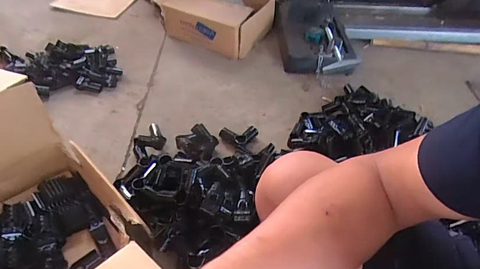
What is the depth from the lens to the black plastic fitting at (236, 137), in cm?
99.6
